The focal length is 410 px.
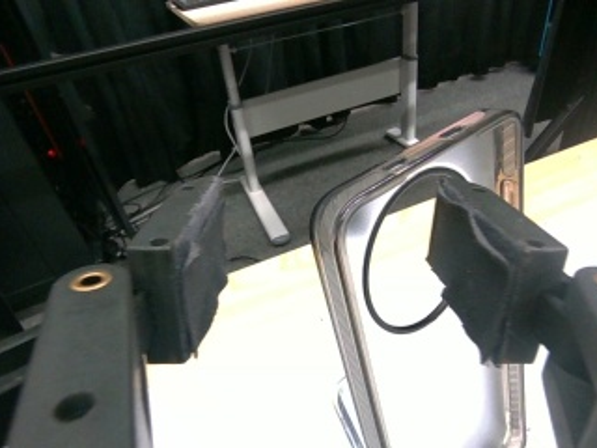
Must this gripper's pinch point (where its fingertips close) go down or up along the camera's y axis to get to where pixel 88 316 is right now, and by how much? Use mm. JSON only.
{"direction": "down", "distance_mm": 20}

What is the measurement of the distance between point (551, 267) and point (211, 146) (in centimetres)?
201.2

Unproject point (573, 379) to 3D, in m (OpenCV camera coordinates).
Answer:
(0.048, 0.027, 0.070)

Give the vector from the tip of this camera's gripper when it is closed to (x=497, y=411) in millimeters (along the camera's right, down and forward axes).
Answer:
(87, 92, 78)

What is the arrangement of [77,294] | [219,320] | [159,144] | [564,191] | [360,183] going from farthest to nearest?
1. [159,144]
2. [564,191]
3. [219,320]
4. [360,183]
5. [77,294]

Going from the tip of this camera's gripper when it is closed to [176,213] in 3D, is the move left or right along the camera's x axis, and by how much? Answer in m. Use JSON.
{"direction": "left", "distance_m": 0.032}

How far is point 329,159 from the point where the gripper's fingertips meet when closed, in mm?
1765

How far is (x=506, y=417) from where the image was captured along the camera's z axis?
189 millimetres

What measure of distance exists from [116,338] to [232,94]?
1.47 meters

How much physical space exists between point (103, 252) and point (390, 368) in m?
1.48

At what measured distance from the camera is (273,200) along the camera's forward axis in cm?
163.3

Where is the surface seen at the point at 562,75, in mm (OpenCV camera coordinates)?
(845, -475, 1278)

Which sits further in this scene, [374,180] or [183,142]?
[183,142]

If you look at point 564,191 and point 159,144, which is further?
point 159,144

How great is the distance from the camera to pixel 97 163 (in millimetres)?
1170

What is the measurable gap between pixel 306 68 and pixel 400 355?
6.322 ft

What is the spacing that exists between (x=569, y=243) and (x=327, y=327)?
0.643ft

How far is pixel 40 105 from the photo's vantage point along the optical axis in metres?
1.10

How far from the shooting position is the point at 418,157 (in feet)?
0.33

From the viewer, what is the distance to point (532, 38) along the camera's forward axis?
89.68 inches

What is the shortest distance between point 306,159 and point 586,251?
1618 millimetres

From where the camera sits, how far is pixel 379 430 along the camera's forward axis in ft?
0.41

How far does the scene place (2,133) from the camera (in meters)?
1.01

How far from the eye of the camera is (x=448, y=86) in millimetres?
2281

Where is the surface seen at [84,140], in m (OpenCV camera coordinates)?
(-0.591, -0.230, 1.120)

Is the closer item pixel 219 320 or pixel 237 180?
pixel 219 320

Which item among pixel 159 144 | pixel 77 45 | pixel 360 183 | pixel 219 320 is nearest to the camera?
pixel 360 183
